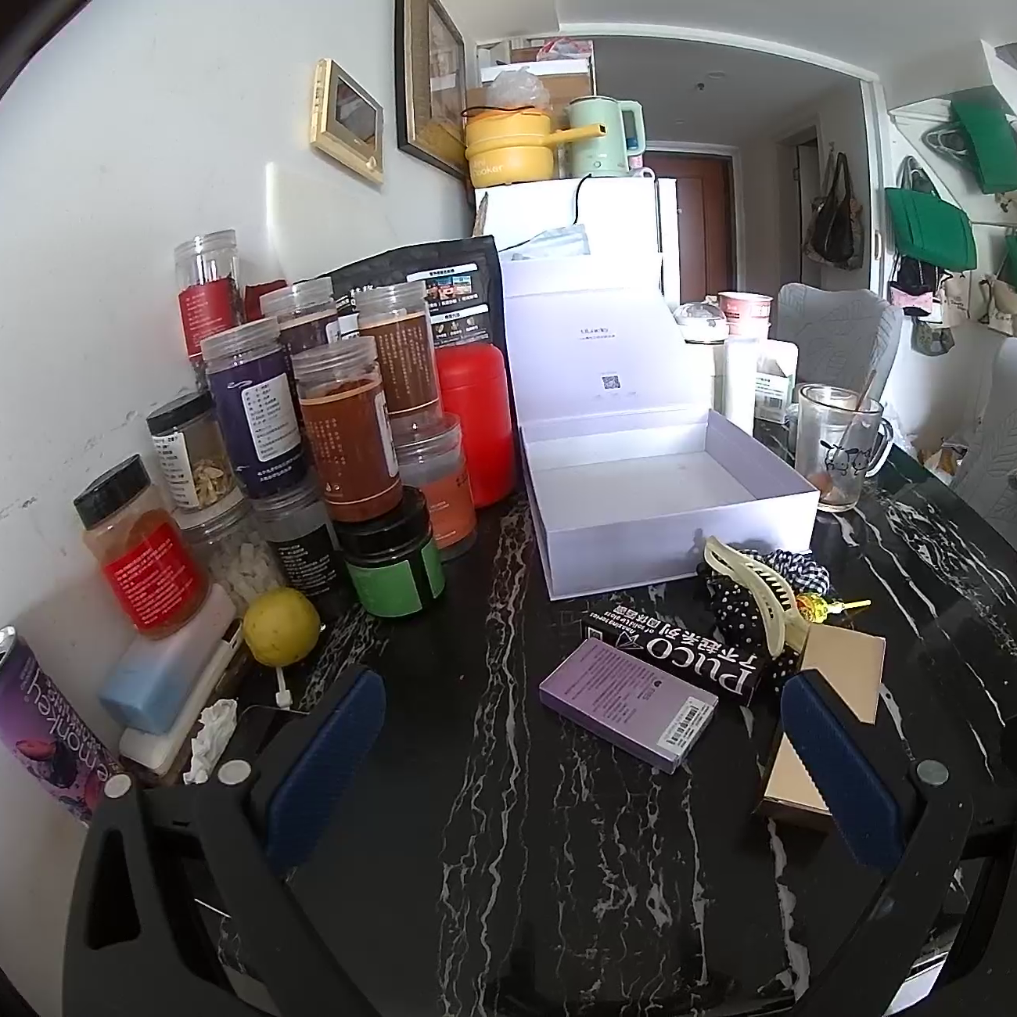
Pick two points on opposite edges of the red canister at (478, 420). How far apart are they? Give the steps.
Real span ≈ 15.9 cm
Opposite edges: (467, 344), (490, 504)
Apparent span = √((490 - 467)² + (504 - 344)²) = 162 px
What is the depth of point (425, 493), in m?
0.36
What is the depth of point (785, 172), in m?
2.41
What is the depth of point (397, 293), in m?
0.31
